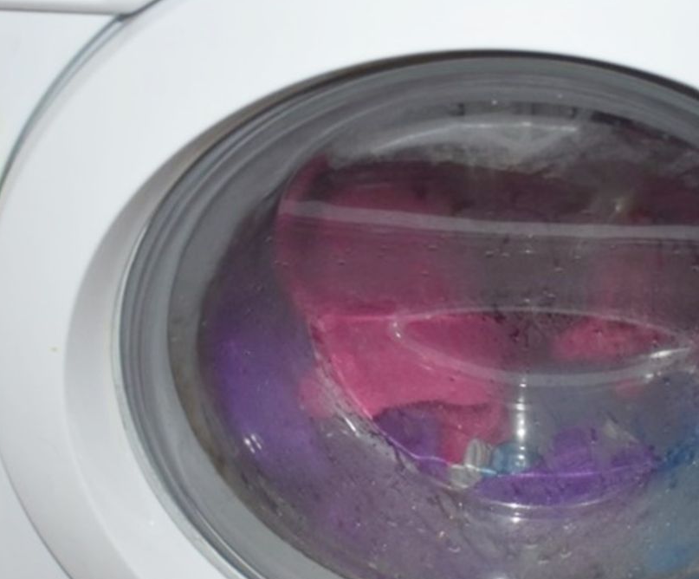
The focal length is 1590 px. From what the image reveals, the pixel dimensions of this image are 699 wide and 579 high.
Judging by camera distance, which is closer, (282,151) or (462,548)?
(282,151)

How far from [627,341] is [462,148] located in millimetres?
174

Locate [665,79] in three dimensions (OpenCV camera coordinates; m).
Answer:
(0.14, -0.09, 0.68)

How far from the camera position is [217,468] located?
35.9 inches

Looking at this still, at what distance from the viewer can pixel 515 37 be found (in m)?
0.67

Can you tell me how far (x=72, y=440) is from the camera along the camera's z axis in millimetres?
825

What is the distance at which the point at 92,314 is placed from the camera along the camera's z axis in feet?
2.64

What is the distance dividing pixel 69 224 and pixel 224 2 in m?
0.14

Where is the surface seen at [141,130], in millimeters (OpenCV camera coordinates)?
(-90, -70, 713)

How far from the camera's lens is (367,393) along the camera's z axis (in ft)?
3.11

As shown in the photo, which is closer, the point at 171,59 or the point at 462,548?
the point at 171,59

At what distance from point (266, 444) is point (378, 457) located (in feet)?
0.22

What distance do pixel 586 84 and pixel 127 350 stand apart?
11.2 inches

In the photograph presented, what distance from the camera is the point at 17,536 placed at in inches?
35.6

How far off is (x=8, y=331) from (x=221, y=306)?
13cm

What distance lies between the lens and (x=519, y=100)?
0.77 meters

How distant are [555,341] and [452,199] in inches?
4.9

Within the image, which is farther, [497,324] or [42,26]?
[497,324]

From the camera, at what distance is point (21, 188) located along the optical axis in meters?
0.75

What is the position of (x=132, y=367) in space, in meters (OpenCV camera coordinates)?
(-0.11, 0.04, 0.85)

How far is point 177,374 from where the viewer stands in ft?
2.90
